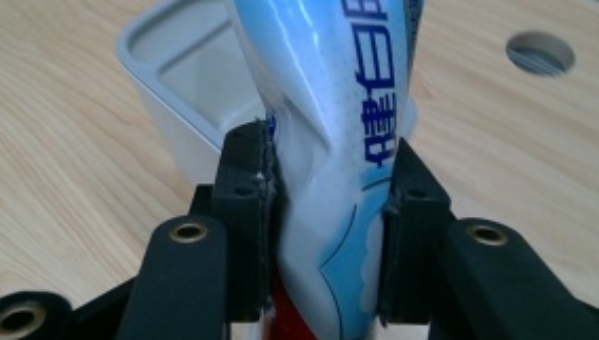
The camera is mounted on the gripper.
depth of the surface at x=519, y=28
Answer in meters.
0.38
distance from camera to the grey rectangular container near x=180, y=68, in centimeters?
23
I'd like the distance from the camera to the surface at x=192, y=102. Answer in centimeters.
24
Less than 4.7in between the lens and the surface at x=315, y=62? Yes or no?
yes
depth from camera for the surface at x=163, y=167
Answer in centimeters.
32
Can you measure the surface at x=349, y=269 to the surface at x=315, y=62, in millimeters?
36
